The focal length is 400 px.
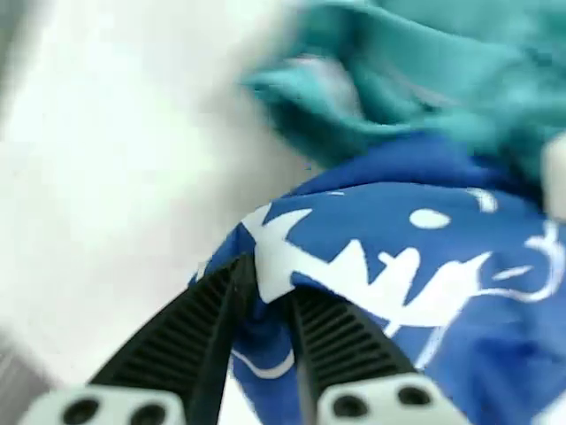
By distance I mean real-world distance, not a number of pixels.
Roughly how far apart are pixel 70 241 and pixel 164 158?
82 millimetres

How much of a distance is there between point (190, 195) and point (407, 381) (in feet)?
0.588

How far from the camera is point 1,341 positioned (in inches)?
10.45

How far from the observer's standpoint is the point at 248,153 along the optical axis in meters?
0.224

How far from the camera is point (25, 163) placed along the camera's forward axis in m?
0.257

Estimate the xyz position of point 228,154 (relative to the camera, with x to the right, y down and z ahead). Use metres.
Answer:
(-0.031, -0.033, 0.227)

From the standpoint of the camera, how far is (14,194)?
26.0 cm

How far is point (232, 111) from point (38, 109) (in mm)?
130

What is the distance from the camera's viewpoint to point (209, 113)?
0.747ft

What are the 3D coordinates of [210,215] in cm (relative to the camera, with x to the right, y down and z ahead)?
(-4.2, 0.2, 23.2)

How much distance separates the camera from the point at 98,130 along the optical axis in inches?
9.61

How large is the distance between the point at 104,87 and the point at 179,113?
0.171ft

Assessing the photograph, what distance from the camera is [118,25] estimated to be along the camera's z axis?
0.238 metres

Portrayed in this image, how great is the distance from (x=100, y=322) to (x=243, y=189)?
0.411 ft

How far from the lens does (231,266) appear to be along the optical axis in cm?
12.4

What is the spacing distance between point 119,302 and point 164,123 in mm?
113

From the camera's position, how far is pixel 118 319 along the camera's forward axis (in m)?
0.248

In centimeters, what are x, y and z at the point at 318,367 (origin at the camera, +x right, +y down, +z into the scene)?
(0.8, 3.4, 8.7)
